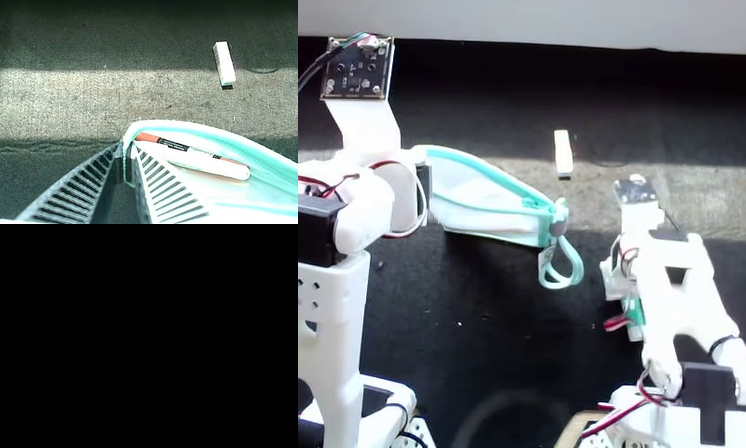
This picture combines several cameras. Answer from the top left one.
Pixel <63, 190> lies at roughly 9.5cm from the camera.
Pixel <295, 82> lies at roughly 34.0cm from the camera.
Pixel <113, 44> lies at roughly 34.6cm from the camera.
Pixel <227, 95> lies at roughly 33.3cm from the camera.
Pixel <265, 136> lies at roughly 32.1cm from the camera.
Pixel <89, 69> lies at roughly 33.6cm from the camera.
